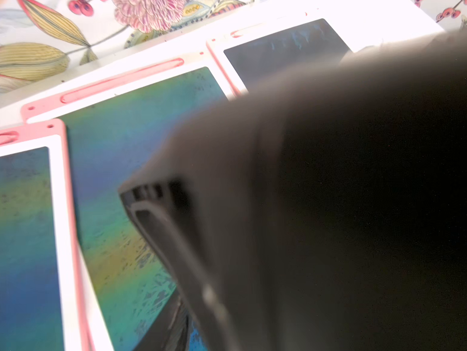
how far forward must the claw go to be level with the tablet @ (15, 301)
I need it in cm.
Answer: 2.2
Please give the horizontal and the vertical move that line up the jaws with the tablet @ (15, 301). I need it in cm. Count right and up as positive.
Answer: [-14.7, -4.6]
